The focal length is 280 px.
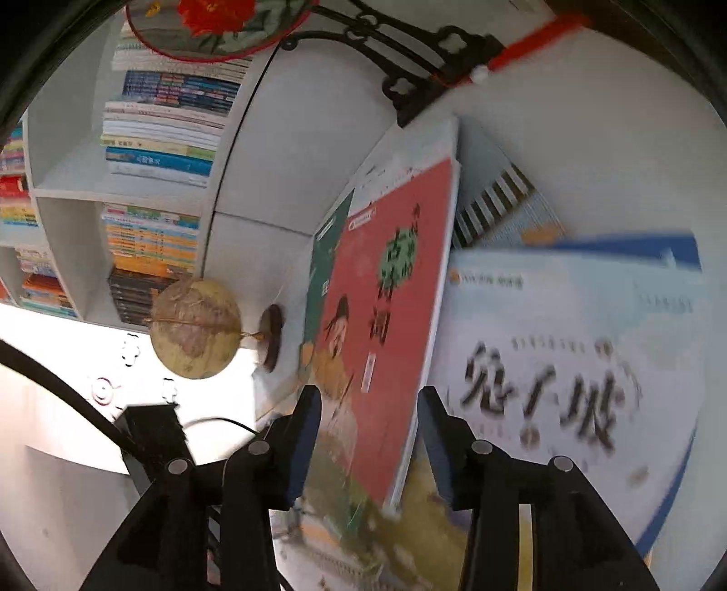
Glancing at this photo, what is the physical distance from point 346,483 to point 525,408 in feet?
0.611

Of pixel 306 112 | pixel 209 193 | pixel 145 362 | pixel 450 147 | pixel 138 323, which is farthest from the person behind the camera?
pixel 145 362

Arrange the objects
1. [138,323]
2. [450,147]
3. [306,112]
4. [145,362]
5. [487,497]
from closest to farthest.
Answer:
1. [487,497]
2. [450,147]
3. [306,112]
4. [138,323]
5. [145,362]

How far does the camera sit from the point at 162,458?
6.50 inches

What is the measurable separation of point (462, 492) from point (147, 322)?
49.9 centimetres

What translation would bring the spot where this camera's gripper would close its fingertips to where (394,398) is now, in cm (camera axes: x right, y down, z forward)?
(1.5, 1.0, 3.1)

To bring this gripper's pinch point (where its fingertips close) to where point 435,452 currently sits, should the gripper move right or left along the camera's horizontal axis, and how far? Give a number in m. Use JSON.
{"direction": "right", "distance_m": 0.022}

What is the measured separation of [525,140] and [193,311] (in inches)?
18.00

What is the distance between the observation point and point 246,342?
72.3 centimetres

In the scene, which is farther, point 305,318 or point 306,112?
point 305,318

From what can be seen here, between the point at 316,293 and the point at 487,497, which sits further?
the point at 316,293

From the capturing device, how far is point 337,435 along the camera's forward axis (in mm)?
210

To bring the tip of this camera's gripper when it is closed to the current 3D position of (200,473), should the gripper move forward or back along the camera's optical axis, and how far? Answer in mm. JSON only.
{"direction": "back", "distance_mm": 63}

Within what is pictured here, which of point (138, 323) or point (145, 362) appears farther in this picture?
point (145, 362)

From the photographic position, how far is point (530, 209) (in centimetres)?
12.9

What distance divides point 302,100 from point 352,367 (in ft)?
0.953

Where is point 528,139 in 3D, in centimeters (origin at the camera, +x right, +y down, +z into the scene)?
(10.3, -11.5, 12.9)

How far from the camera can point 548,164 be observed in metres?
0.118

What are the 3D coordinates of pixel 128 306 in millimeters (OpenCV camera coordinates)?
(-598, -32, 512)

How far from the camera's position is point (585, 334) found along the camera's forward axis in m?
0.087

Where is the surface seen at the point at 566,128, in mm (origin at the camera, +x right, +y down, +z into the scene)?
(118, -113, 104)

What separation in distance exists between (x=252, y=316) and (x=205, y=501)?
608 mm

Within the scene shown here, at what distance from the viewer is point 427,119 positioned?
8.69 inches

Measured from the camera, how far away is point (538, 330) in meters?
0.105

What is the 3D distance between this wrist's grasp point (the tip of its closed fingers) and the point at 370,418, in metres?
0.054

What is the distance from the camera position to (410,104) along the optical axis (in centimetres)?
23.0

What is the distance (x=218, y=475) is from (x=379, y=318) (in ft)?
0.469
